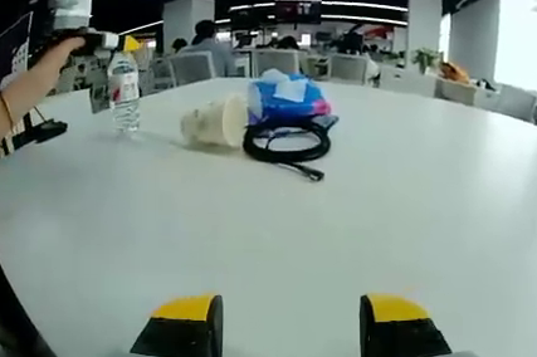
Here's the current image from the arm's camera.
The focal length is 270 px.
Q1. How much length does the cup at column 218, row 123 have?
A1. 9.9 centimetres

